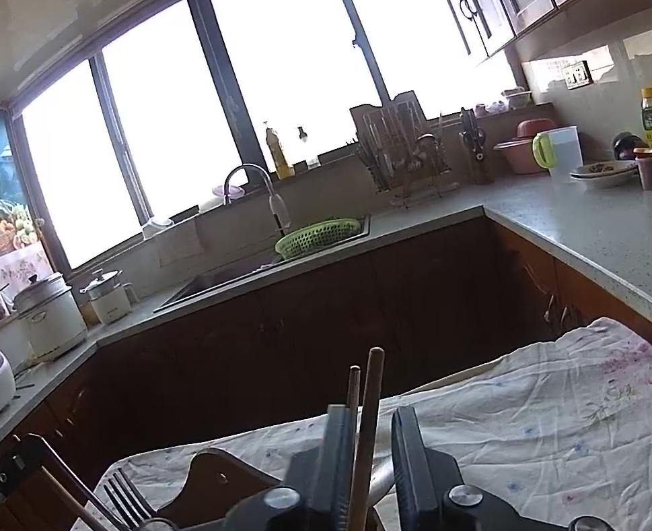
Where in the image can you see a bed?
no bed visible

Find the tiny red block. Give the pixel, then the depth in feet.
no tiny red block in view

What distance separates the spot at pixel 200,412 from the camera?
about 4.6 ft

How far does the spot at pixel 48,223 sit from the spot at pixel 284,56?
about 5.3 ft

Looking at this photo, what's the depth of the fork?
about 0.7 ft

